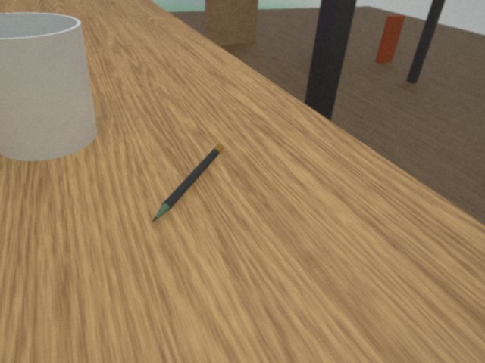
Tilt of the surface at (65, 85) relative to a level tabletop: 87°
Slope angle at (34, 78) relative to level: 87°
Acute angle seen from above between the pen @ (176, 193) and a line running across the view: 69°
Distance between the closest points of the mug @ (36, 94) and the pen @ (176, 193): 111 millimeters
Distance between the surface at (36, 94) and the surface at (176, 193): 134 millimeters
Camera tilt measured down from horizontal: 35°
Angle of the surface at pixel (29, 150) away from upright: 4°
